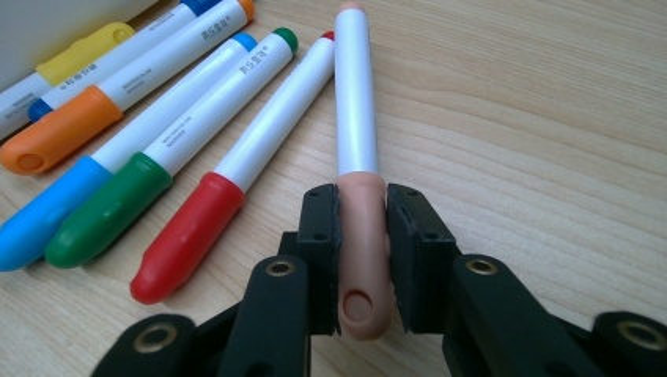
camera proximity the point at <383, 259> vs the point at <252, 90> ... point at <383, 259>
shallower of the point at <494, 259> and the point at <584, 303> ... point at <494, 259>
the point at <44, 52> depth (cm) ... 16.1
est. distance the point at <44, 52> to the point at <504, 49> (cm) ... 21.9
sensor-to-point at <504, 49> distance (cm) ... 16.5
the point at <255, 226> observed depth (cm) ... 13.0
